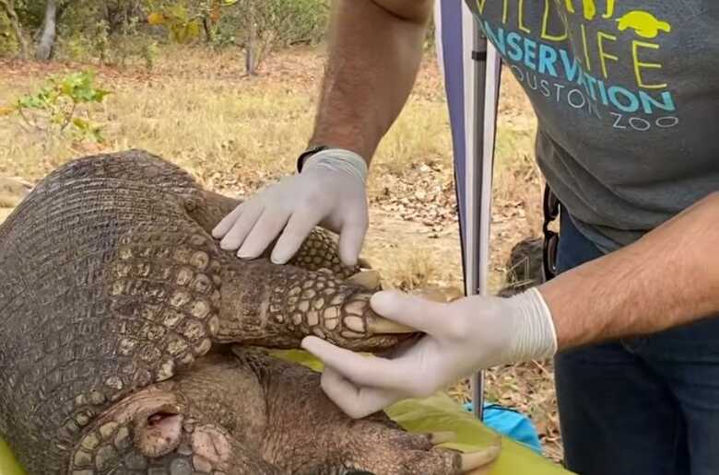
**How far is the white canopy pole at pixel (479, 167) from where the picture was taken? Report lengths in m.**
2.047

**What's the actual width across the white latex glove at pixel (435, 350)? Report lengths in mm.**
83

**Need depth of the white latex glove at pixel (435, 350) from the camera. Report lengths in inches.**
50.7

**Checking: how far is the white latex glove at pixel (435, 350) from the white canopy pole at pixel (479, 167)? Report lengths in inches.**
31.2

